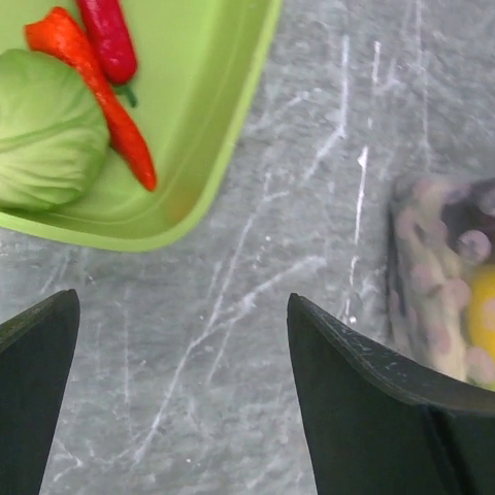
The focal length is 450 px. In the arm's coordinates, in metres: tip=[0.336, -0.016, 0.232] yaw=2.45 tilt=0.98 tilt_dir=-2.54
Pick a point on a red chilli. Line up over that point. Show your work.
Red chilli: pixel (108, 35)
Spot straight below the gripper: (88, 281)
Offset right in the picture ≈ 0.004 m
Offset up in the picture ≈ 0.179 m
Picture right, in the arm's axes = (cos(yaw), sin(yaw)) = (cos(2.45), sin(2.45)) = (-0.770, 0.638)
Picture up, in the arm's axes = (-sin(yaw), cos(yaw)) = (-0.638, -0.770)
Move = offset right × picture right + offset up × picture up = 0.004 × (-0.770, 0.638) + 0.179 × (-0.638, -0.770) = (-0.117, -0.135) m
Goal = tip + move = (0.336, -0.016) + (-0.117, -0.135) = (0.219, -0.151) m
Length of the move = √((-0.117)² + (-0.135)²) = 0.179 m
Lined up already (within 0.02 m)? 0.179 ≥ 0.02, so no
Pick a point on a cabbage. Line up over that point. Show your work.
Cabbage: pixel (25, 128)
Spot straight below the gripper: (88, 281)
Offset right in the picture ≈ -0.050 m
Offset up in the picture ≈ 0.091 m
Picture right, in the arm's axes = (cos(yaw), sin(yaw)) = (cos(2.45), sin(2.45)) = (-0.770, 0.638)
Picture up, in the arm's axes = (-sin(yaw), cos(yaw)) = (-0.638, -0.770)
Move = offset right × picture right + offset up × picture up = -0.050 × (-0.770, 0.638) + 0.091 × (-0.638, -0.770) = (-0.020, -0.102) m
Goal = tip + move = (0.336, -0.016) + (-0.020, -0.102) = (0.316, -0.118) m
Length of the move = √((-0.020)² + (-0.102)²) = 0.104 m
Lined up already (within 0.02 m)? 0.104 ≥ 0.02, so no
